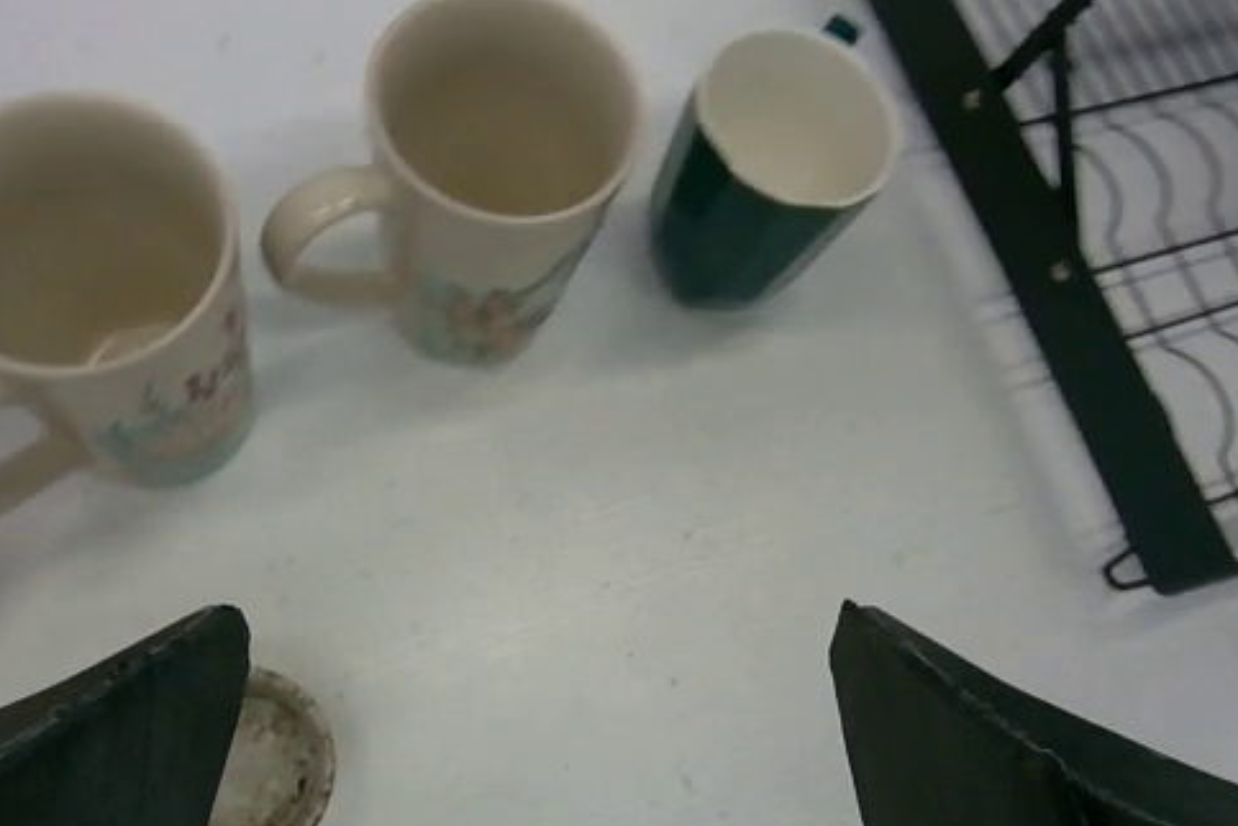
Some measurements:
> How wide does the dark teal cup at (x=783, y=147) measure? Give it in m. Tell me briefly.
About 0.078 meters.
> Quick question, how long is the dark teal cup at (x=783, y=147)? Give it in m. Tell me briefly.
Roughly 0.117 meters.
> What distance separates the small beige cup at (x=498, y=93) from the camera? Give it in m. Tell me briefly.
I'd say 0.360 meters.
